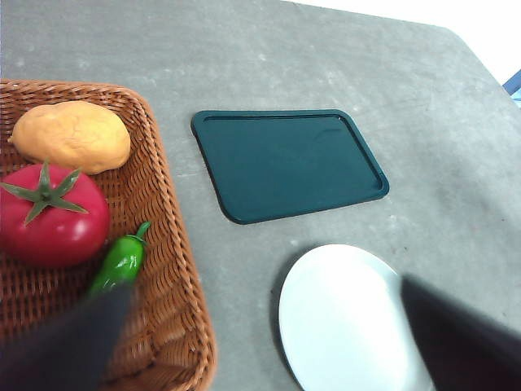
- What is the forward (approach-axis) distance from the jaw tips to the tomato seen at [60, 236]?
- ~5.3 in
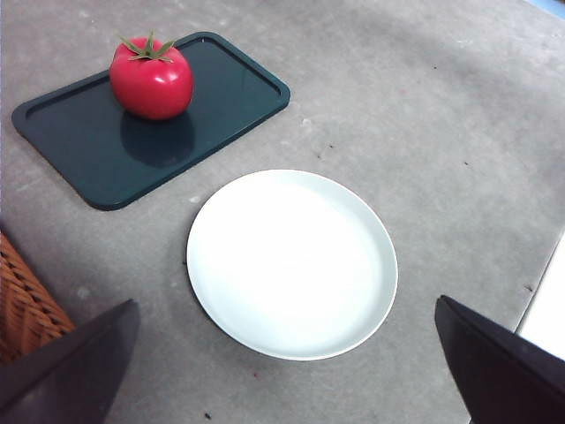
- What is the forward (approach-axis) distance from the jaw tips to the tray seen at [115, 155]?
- ~11.3 in
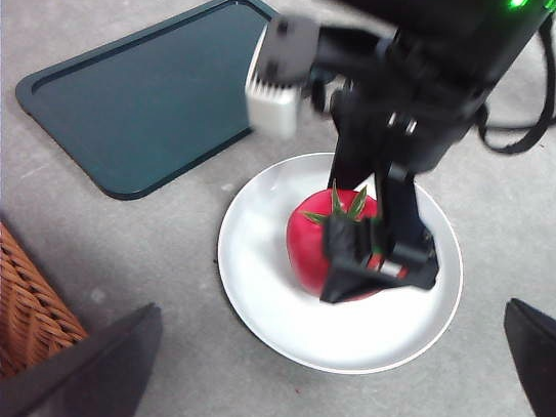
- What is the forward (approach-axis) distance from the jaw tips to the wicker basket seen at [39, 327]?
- ~4.0 in
